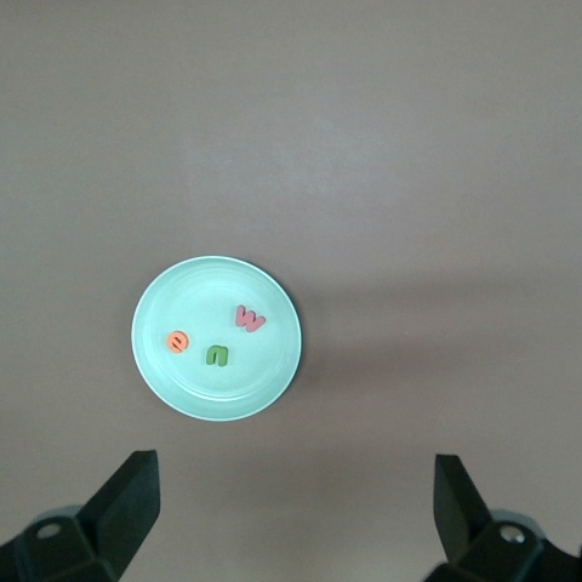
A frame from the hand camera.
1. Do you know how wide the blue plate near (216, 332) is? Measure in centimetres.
19.7 centimetres
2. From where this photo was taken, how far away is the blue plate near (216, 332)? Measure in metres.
0.570 metres
